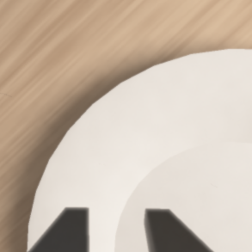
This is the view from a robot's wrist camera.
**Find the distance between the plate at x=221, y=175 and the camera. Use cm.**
about 21.4 cm

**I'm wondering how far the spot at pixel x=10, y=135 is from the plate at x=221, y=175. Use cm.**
about 11.2 cm

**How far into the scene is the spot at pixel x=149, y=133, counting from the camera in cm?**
about 21.0 cm

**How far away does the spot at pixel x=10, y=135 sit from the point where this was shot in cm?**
about 22.8 cm

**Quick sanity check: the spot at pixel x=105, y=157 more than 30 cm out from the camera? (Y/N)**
N

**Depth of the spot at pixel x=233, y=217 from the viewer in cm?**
about 21.4 cm

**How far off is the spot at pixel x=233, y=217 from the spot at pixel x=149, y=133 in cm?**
about 5.8 cm

